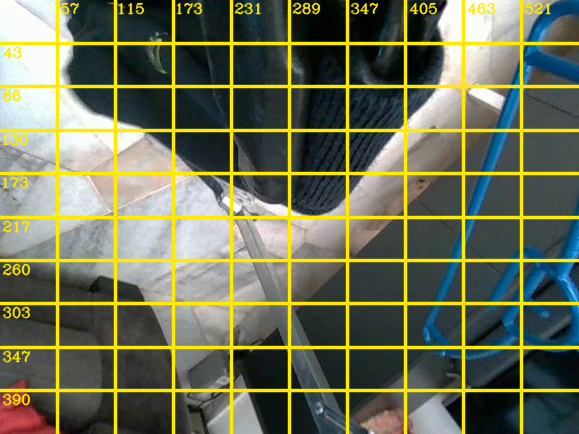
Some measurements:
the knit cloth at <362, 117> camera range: 62 mm
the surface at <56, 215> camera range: 813 mm
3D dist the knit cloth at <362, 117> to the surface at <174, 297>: 1154 mm
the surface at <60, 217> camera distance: 818 mm
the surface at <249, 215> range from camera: 586 mm
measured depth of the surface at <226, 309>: 1278 mm
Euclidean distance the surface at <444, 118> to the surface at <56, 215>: 1121 mm
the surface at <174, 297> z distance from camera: 1127 mm
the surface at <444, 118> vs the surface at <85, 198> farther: The surface at <444, 118>
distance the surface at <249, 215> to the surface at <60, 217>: 513 mm
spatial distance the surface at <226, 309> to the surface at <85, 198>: 634 mm
